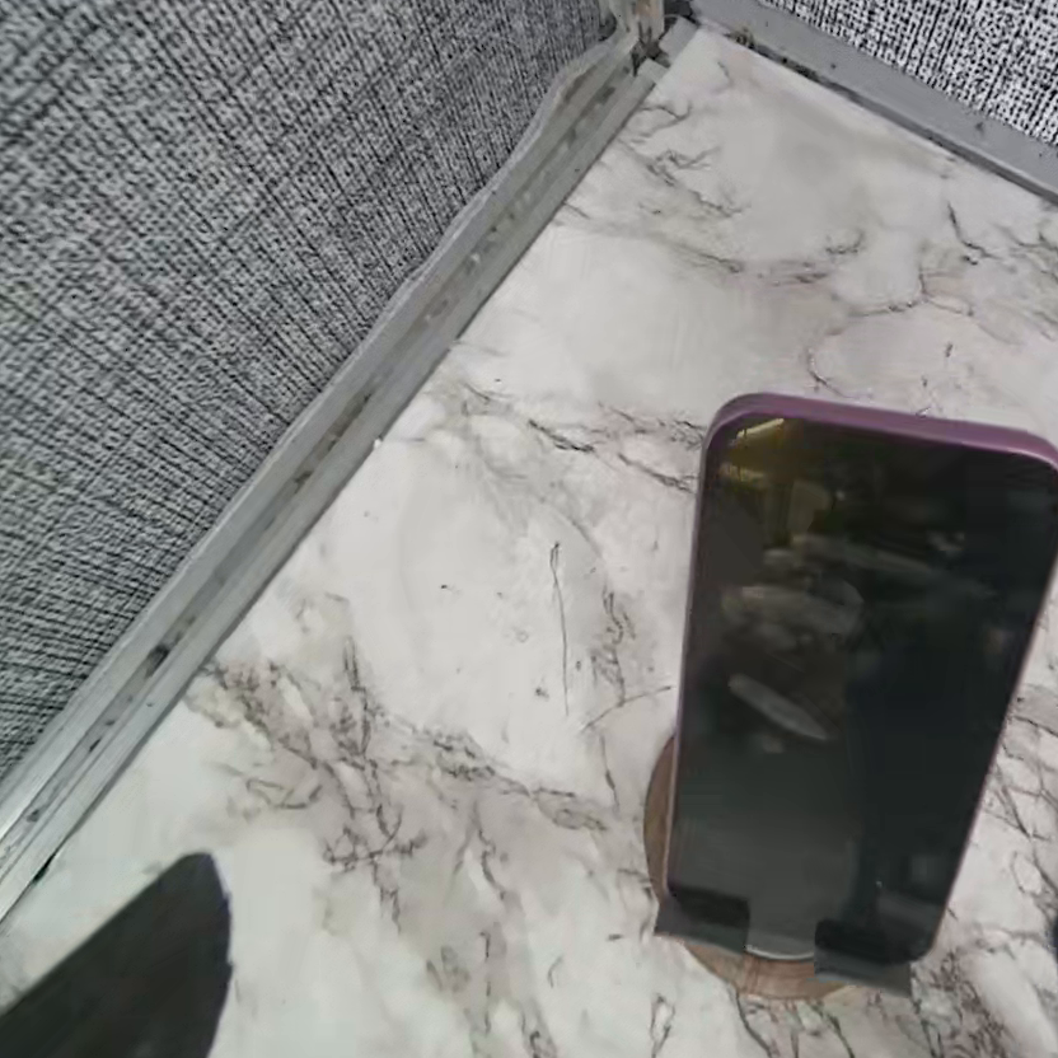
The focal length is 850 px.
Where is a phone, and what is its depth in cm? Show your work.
Position in the image: (875, 528)
Endpoints: (682, 668), (1004, 716)
Size in the image = √((1004 - 682)² + (716 - 668)²) = 326 px
Actual size ≈ 6.9 cm
Distance from the camera = focal length · actual size / size in the image = 850 · 6.9 / 326 = 18.0 cm
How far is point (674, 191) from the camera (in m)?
0.39
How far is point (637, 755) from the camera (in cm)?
31.2
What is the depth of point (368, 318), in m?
0.44
